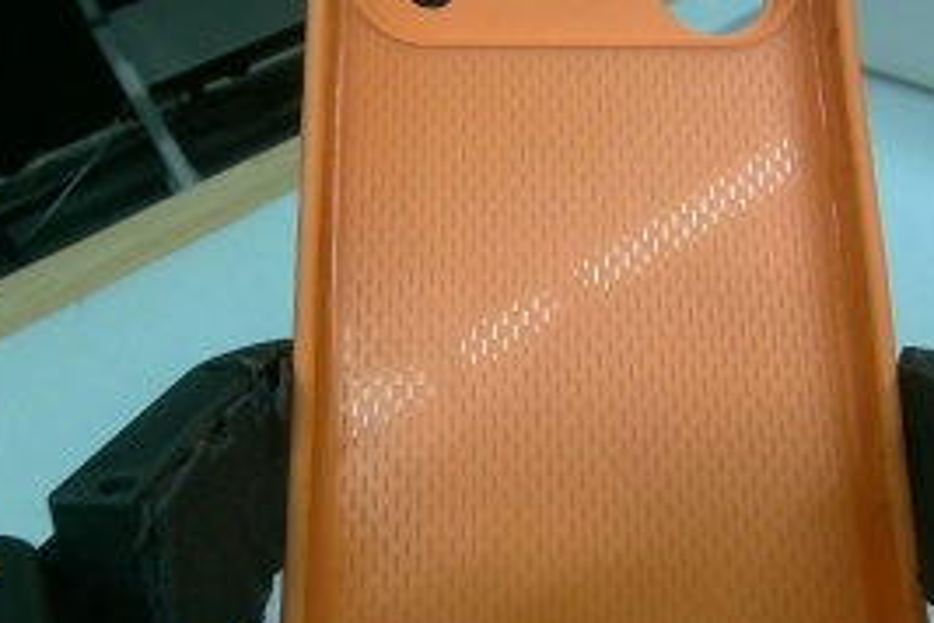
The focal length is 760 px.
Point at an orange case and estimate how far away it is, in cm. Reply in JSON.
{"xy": [599, 589], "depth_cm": 8.7}
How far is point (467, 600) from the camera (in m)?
0.088
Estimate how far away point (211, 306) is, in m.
0.340
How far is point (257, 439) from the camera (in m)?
0.081
